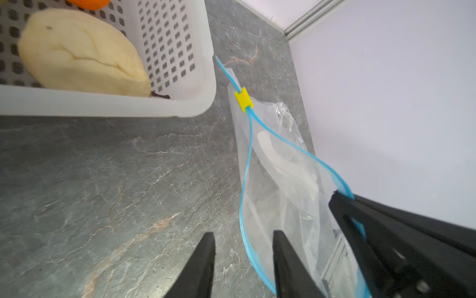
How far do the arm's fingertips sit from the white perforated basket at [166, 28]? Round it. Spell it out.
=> Eight inches
